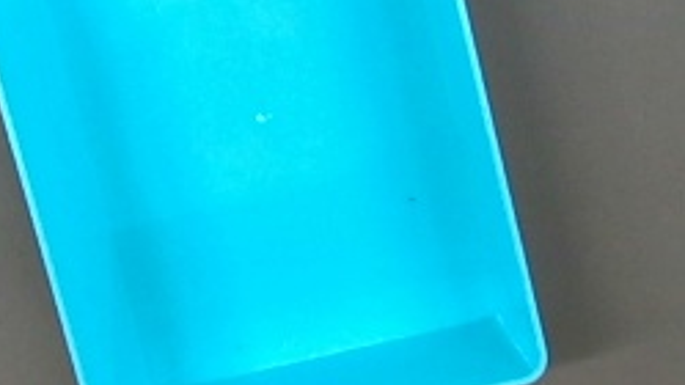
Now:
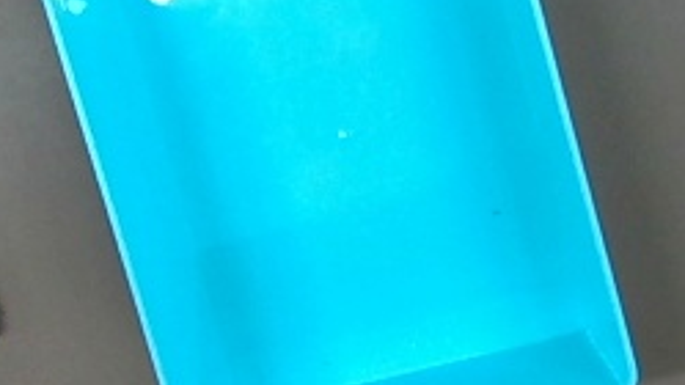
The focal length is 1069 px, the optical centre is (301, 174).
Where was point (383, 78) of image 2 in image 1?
[304, 63]
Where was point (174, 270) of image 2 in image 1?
[90, 252]
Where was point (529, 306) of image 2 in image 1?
[442, 292]
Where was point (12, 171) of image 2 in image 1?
out of view
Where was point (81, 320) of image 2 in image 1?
out of view
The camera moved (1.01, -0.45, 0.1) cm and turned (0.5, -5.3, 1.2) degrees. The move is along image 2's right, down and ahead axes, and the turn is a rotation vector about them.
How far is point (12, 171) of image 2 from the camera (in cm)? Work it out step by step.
In image 1: out of view, so can't triangulate
Depth ≈ 66.3 cm
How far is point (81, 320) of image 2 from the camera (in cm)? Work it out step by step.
In image 1: out of view, so can't triangulate
Depth ≈ 66.7 cm
